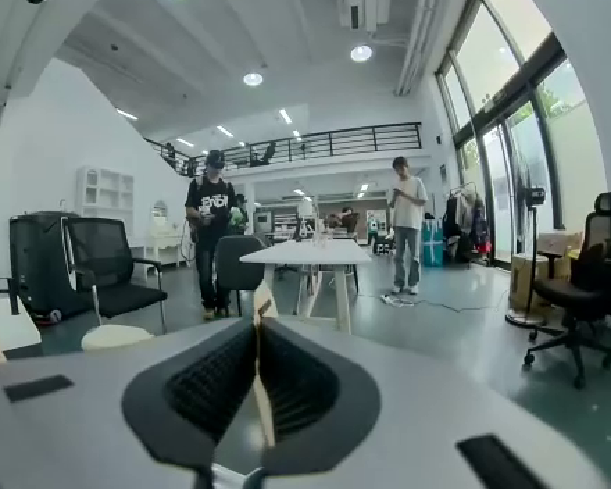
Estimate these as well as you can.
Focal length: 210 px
Operator: What's the depth of the spot at (84, 118) in this frame?
Robot: 5.7 ft
Operator: Can you tell how far the spot at (153, 192) is from the camera?
Robot: 11.3 ft
Operator: Is the spot at (439, 93) further back in the scene than the spot at (134, 186)? Yes or no?
Robot: yes
Operator: Straight-line distance, the spot at (134, 186) to the spot at (84, 118)?
Robot: 4.9 ft
Operator: Which one is farther, camera-wise: the spot at (318, 121) or the spot at (120, 321)?
Robot: the spot at (318, 121)
